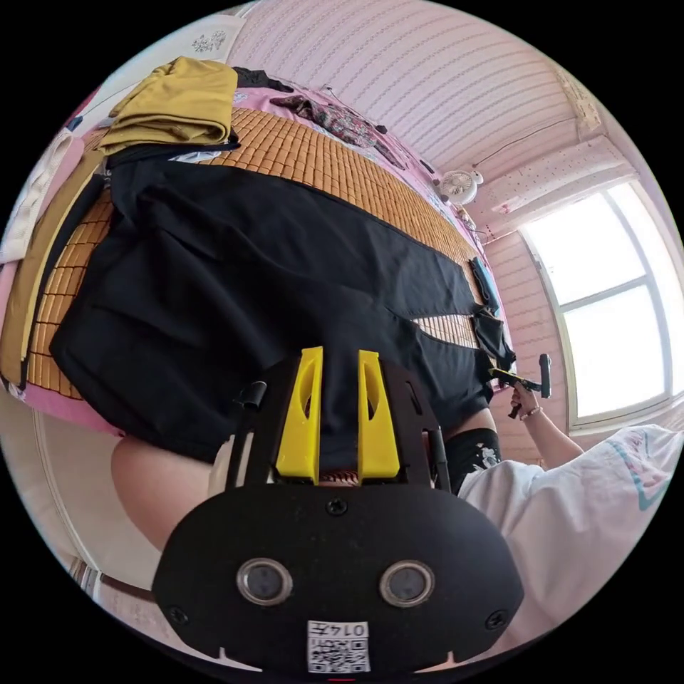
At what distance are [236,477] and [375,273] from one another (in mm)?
367

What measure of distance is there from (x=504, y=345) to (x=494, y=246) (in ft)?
4.667

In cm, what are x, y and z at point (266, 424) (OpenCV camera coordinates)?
(-3.1, 3.0, 7.3)

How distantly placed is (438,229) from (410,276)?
48.2cm

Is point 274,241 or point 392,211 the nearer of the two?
point 274,241

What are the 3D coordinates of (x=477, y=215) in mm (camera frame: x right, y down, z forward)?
(1316, -1328, 1466)

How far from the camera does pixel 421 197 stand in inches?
28.52

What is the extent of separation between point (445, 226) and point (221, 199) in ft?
3.102

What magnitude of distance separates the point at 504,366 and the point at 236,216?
0.997 m

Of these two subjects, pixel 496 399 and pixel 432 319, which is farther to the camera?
pixel 496 399

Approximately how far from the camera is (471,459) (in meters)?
0.353

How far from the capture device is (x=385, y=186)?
54.1cm

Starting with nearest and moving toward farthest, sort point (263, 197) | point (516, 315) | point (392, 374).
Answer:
point (392, 374) < point (263, 197) < point (516, 315)

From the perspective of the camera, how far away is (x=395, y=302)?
0.374m

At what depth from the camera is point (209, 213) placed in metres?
0.180

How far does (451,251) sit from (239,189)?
799mm

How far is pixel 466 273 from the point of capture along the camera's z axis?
0.746 m

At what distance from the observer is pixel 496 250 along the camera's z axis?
1443mm

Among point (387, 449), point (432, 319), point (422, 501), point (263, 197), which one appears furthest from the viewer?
point (432, 319)

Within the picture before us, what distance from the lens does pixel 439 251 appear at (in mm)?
629

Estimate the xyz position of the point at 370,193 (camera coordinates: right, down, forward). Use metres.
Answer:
(0.075, -0.448, 0.472)

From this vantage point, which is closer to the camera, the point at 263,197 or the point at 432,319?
the point at 263,197

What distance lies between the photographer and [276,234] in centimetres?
24.4
